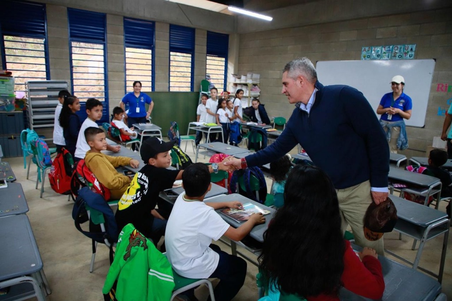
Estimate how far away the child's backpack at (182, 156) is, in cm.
345.9
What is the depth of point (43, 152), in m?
3.850
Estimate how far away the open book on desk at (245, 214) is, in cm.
189.4
